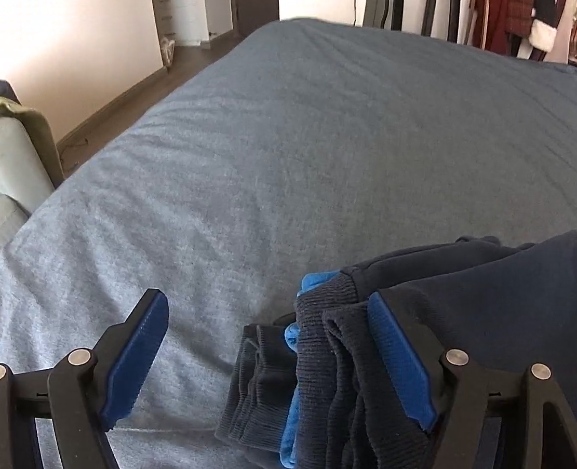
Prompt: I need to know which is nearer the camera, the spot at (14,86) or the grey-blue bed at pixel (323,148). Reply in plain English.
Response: The grey-blue bed at pixel (323,148) is nearer.

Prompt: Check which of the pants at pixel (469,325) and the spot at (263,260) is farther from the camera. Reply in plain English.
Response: That would be the spot at (263,260).

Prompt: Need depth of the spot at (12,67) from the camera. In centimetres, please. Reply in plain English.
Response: 91.3 cm.

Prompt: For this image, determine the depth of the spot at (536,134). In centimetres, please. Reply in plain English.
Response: About 52.2 cm from the camera.

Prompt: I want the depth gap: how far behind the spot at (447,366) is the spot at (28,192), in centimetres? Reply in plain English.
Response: 47.0 cm, approximately.

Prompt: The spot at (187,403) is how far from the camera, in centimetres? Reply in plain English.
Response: Approximately 21.8 cm.

